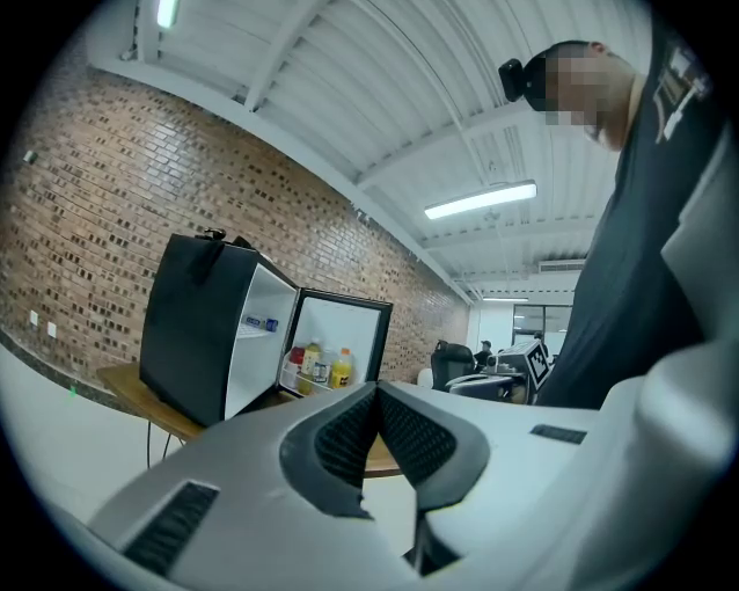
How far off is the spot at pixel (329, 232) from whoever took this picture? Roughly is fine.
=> About 174 centimetres.
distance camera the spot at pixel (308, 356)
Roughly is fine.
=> About 62 centimetres.
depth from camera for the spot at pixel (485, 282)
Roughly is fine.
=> About 378 centimetres.
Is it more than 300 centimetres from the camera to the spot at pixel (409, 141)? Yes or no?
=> No.
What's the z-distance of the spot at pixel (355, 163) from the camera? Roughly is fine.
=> About 184 centimetres.
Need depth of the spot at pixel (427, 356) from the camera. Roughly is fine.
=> About 331 centimetres.
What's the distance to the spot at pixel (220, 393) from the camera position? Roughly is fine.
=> About 32 centimetres.
